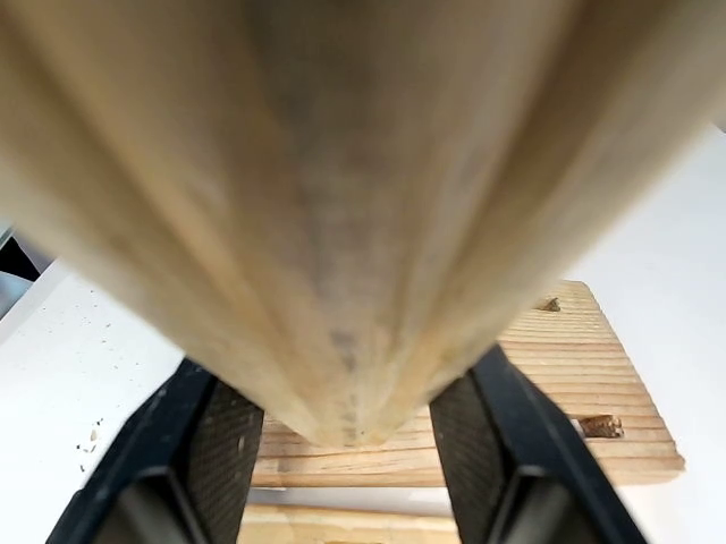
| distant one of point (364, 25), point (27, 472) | point (27, 472) |
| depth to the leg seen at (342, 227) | 2 in |
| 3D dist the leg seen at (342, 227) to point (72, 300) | 10 in |
